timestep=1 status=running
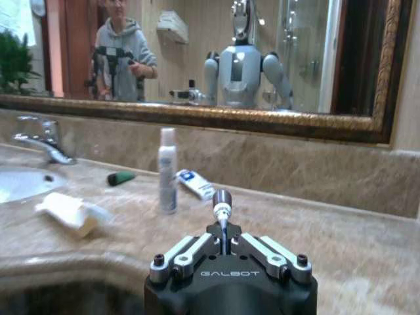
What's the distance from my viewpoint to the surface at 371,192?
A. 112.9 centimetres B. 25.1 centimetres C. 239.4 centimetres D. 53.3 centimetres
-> D. 53.3 centimetres
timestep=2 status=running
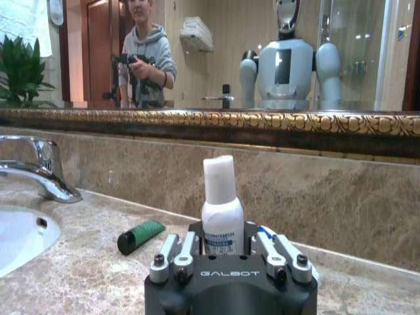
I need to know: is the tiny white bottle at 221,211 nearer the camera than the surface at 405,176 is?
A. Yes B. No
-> A. Yes
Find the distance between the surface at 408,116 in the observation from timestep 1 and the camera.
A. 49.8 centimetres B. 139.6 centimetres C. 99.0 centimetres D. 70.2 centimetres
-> A. 49.8 centimetres
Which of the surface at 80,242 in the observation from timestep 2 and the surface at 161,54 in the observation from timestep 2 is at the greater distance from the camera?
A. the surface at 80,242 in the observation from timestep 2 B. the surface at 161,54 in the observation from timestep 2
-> B. the surface at 161,54 in the observation from timestep 2
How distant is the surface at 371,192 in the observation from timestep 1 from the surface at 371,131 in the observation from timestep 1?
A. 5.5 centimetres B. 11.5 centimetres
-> B. 11.5 centimetres
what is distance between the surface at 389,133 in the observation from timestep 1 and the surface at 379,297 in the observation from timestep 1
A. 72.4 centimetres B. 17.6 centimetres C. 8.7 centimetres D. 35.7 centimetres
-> D. 35.7 centimetres
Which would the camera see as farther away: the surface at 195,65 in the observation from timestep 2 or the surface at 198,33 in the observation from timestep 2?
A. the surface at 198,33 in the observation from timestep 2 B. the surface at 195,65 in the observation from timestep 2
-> B. the surface at 195,65 in the observation from timestep 2
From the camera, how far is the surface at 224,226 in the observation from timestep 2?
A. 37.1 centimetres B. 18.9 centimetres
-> B. 18.9 centimetres
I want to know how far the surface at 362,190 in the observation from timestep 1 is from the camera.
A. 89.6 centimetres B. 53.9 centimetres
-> B. 53.9 centimetres
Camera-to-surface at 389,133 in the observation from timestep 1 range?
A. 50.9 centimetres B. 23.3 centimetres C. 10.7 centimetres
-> A. 50.9 centimetres
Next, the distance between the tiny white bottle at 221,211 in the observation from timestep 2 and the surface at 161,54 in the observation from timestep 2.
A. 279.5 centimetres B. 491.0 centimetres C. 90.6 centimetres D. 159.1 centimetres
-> D. 159.1 centimetres
